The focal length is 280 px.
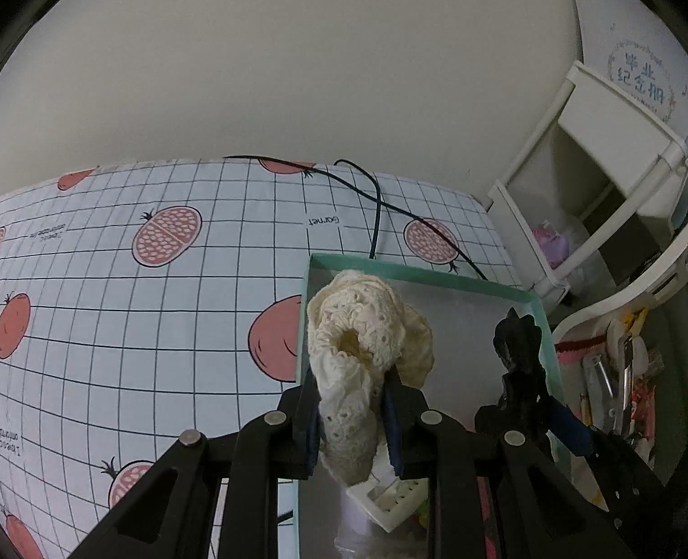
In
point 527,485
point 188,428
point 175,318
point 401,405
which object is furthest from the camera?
point 175,318

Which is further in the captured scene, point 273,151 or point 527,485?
point 273,151

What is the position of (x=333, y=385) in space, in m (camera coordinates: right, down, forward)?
(-0.004, 0.035, 0.089)

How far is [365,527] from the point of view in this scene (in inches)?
4.71

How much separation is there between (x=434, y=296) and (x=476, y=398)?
0.090 metres

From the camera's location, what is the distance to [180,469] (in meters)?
0.052

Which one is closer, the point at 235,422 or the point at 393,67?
the point at 235,422

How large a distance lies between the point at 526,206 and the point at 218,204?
532 millimetres

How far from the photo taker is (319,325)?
0.113 meters

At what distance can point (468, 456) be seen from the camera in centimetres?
5.7

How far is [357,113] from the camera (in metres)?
0.306

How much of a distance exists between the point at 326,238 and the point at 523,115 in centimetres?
35.8

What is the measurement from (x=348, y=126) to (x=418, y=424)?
0.345m

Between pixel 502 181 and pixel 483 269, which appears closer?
pixel 483 269

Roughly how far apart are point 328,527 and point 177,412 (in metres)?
0.117

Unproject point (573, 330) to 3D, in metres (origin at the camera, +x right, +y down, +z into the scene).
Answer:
(0.257, 0.053, 0.229)

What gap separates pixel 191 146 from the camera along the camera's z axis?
0.299 m

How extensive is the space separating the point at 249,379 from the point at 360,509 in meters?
0.110

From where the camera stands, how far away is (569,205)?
467 millimetres

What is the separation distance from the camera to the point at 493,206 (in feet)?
1.405

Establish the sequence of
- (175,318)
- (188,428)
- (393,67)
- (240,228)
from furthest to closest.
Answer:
(393,67) → (240,228) → (175,318) → (188,428)

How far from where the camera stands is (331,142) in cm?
33.6

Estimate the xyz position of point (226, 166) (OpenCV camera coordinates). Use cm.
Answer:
(-12.6, -12.3, 26.4)
